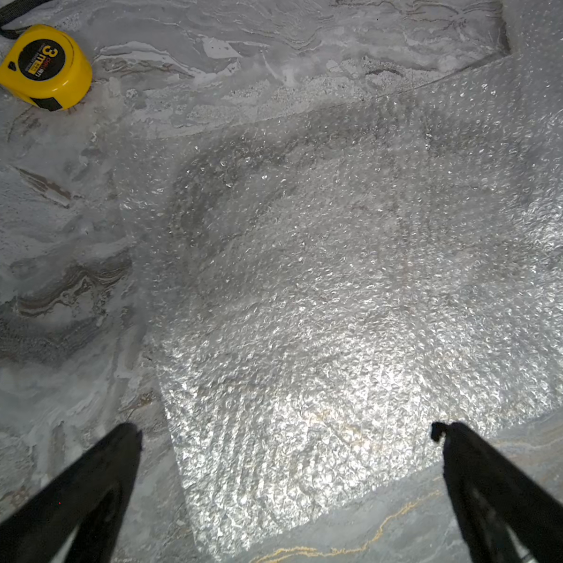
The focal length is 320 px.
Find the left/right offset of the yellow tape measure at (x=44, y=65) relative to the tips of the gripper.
left by 19.5 cm
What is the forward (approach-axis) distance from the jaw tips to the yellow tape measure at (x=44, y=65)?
~22.3 cm
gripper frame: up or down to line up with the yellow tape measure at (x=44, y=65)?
up
